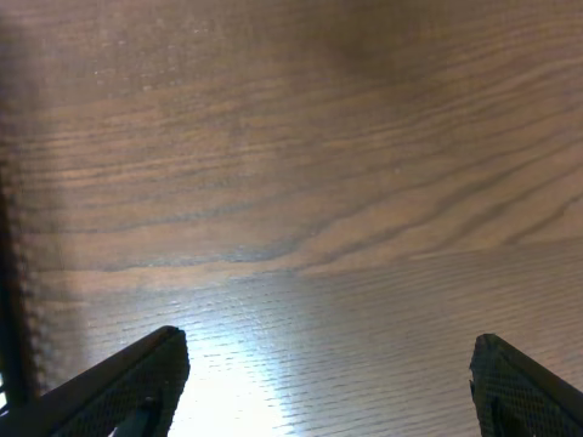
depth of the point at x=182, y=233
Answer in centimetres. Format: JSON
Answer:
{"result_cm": 27}
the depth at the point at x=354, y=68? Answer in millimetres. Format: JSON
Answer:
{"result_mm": 256}
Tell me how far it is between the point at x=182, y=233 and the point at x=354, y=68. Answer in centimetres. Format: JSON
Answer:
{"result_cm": 16}
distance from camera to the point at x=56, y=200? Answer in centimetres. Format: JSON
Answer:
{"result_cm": 27}
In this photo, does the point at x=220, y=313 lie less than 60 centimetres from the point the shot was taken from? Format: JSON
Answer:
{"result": true}
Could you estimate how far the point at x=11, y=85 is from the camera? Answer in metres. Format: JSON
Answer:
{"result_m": 0.26}
